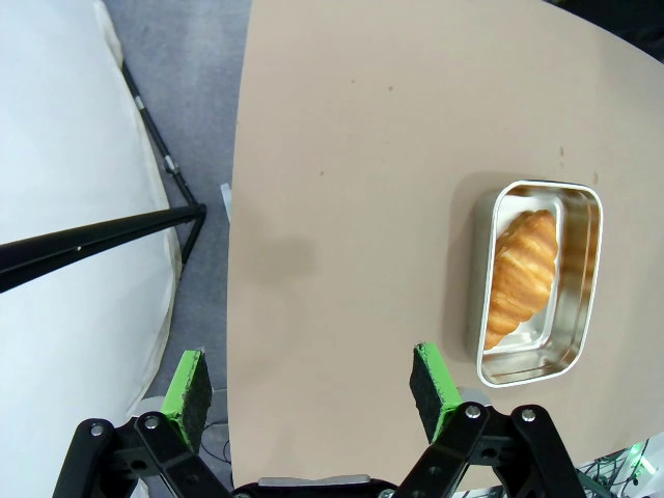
**Pixel (285, 186) nearer to the lens than pixel (44, 354)?**
yep

**Checking: how far is pixel (316, 450) from my camera right now?**
About 0.374 m.

**depth check: pixel (187, 297) vs pixel (387, 296), which is farther**
Pixel (187, 297) is further away.

**Find the depth of pixel (481, 32).**
0.297 m, roughly.

**Depth of pixel (442, 175) from the viewer?**
It's about 0.323 m away.

